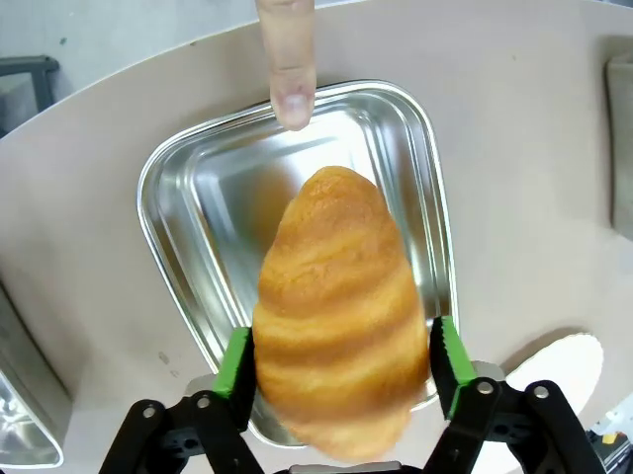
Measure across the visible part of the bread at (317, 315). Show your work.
Physical size ≈ 6.1 cm
Endpoints: (253, 319), (423, 309)
Size in pixels = √((423 - 253)² + (319 - 309)²) = 170 px
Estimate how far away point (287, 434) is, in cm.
19.5
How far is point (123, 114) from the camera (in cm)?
16.3
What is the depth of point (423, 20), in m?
0.172
